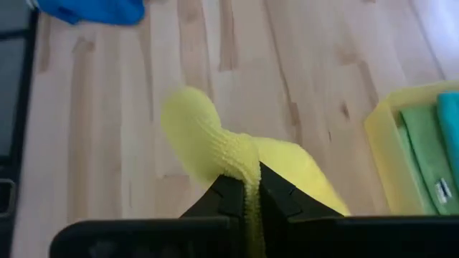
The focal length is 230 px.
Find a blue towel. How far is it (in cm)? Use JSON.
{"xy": [112, 11], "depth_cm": 37.2}
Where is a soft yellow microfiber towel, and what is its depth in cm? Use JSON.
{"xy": [216, 151], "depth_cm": 8.9}
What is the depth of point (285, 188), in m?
0.07
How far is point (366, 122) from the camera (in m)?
0.31
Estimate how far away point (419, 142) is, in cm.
28.3
